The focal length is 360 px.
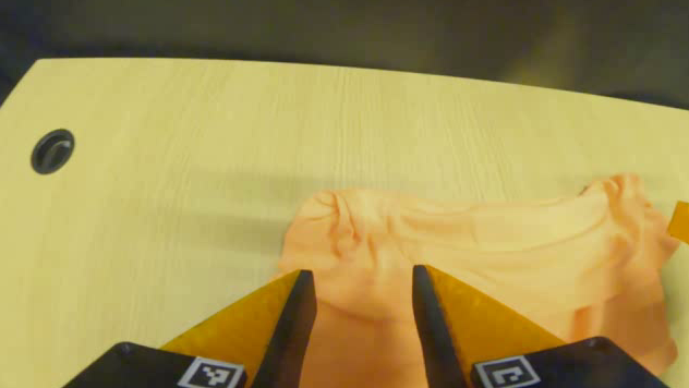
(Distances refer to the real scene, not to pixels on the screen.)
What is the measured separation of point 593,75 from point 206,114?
1.525ft

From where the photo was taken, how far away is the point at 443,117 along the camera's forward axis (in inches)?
12.97

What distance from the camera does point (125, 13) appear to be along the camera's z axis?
274 millimetres

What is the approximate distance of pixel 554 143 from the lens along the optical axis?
0.330 meters

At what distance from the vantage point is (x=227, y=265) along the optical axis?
231 mm

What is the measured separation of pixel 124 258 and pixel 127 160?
9.9cm

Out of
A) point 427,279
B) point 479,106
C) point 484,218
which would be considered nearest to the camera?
point 427,279

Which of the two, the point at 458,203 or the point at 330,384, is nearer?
the point at 330,384

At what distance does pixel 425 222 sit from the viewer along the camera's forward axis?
0.268m

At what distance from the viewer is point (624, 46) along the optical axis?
292mm

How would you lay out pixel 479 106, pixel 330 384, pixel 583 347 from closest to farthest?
pixel 583 347, pixel 330 384, pixel 479 106

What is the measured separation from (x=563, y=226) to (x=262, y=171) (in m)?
0.276

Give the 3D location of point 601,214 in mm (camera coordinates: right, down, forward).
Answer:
(268, 40, 298)

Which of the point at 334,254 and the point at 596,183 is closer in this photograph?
the point at 334,254

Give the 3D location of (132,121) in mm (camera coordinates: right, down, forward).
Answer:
(-206, -68, 285)

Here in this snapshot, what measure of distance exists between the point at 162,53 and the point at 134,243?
0.247 metres

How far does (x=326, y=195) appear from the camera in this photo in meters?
0.268

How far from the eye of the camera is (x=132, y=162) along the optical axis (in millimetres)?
261

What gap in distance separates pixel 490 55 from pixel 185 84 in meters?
0.330

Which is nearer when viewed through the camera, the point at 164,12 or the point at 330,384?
the point at 330,384

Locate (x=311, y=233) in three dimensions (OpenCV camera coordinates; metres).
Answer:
(-0.024, 0.033, 0.246)

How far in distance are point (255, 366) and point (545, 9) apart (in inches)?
15.40

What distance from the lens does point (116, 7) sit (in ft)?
0.870
